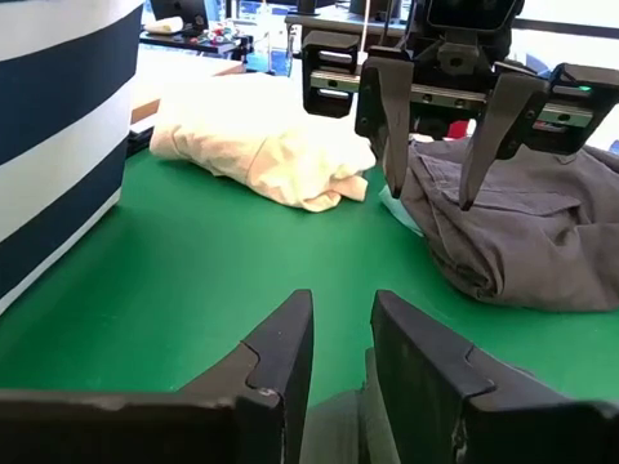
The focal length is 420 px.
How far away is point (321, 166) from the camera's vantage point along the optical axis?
517 millimetres

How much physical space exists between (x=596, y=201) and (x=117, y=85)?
482mm

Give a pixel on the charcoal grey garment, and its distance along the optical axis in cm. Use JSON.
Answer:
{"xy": [557, 232], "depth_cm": 41.3}

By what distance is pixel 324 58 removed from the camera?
25.5cm

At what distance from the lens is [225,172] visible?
553 mm

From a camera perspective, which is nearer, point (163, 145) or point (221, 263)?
point (221, 263)

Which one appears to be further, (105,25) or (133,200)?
(133,200)

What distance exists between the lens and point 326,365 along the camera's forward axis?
12.69 inches

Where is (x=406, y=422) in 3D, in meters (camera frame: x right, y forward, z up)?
(0.018, 0.079, -0.036)

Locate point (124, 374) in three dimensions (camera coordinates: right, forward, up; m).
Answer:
(-0.135, 0.296, -0.104)

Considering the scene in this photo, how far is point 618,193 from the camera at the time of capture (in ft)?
1.43

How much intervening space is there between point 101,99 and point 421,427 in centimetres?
36.4

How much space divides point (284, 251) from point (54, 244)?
218 mm

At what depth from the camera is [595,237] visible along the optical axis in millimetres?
414

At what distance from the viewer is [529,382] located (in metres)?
0.06

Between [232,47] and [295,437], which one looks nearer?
[295,437]

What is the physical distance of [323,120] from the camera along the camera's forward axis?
557 mm

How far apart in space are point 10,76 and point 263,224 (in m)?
0.29
